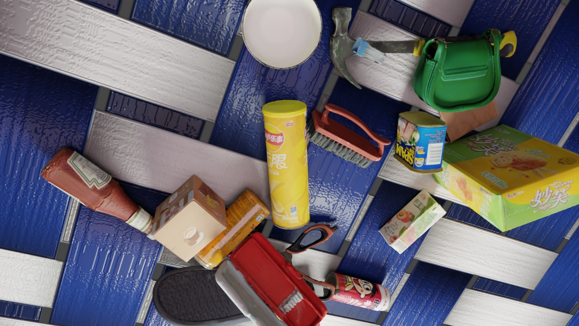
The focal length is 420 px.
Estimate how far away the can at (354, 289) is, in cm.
85.1
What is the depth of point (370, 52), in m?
0.63
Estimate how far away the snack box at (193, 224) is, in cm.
69.4
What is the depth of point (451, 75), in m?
0.62
